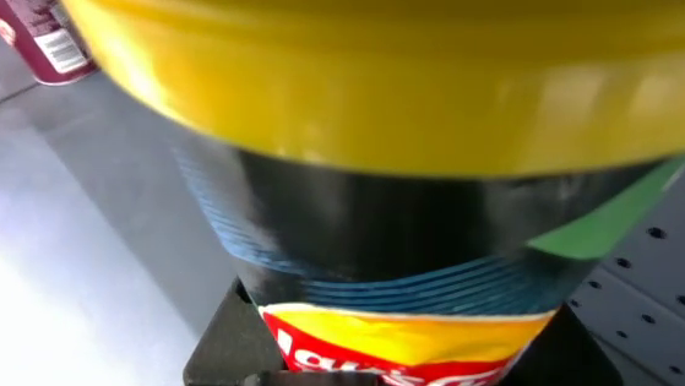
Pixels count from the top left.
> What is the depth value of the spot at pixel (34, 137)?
34.0 cm.
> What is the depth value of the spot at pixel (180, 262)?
25.9 cm.
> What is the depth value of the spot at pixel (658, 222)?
15.1 cm.
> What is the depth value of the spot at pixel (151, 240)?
27.0 cm.
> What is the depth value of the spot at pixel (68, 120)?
35.2 cm.
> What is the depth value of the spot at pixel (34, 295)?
24.9 cm.
